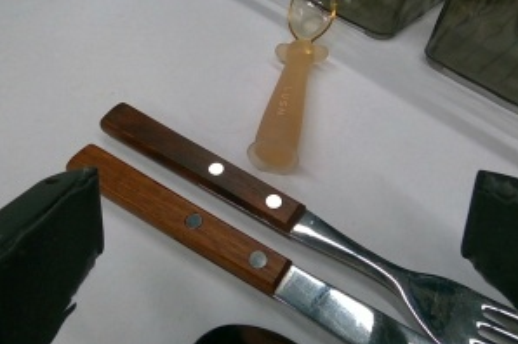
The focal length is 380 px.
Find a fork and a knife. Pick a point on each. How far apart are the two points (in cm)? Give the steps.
Fork: pixel (477, 327), depth ~ 11.6 cm
Knife: pixel (374, 334), depth ~ 11.4 cm
Offset across the image ~ 3.3 cm
Depth offset = 11.6 - 11.4 = 0.2 cm
Total distance = sqrt(offset across the image**2 + depth offset**2) = sqrt(3.3**2 + 0.2**2) = 3.3 cm
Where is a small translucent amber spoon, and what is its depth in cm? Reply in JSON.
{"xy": [312, 16], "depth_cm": 22.6}
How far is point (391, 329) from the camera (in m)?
0.114
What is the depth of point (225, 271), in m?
0.132
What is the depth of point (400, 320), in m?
0.120
